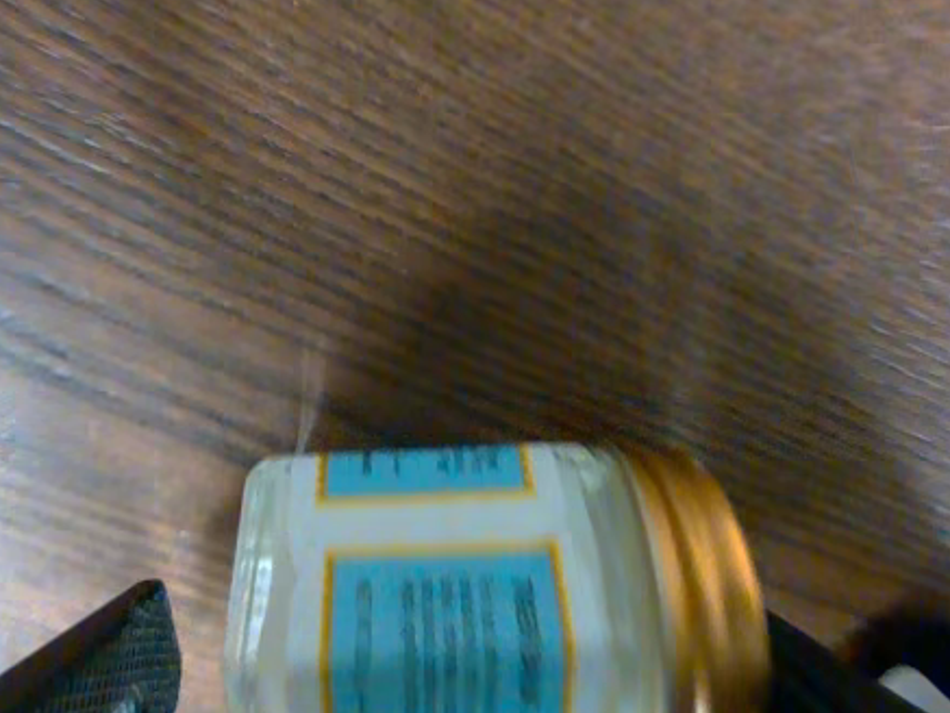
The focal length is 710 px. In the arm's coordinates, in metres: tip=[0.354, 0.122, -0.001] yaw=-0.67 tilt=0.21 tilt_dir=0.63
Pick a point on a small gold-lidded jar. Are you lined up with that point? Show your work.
Small gold-lidded jar: pixel (498, 594)
Where the gripper would land: (426, 576)
Offset right in the picture ≈ 0.006 m
Offset up in the picture ≈ 0.016 m (as if seen from straight overhead; perspective puts the point's pixel below the landing spot)
Picture right, in the arm's axes = (cos(yaw), sin(yaw)) = (cos(-0.67), sin(-0.67)) = (0.784, -0.621)
Picture up, in the arm's axes = (-sin(yaw), cos(yaw)) = (0.621, 0.784)
Move = offset right * picture right + offset up * picture up = 0.006 * (0.784, -0.621) + 0.016 * (0.621, 0.784) = (0.015, 0.009) m
New position = tip + move = (0.354, 0.122) + (0.015, 0.009) = (0.369, 0.131) m
Distance to move = sqrt(0.015^2 + 0.009^2) = 0.017 m
Lined up (within 0.02 m)? 0.017 < 0.02, so yes
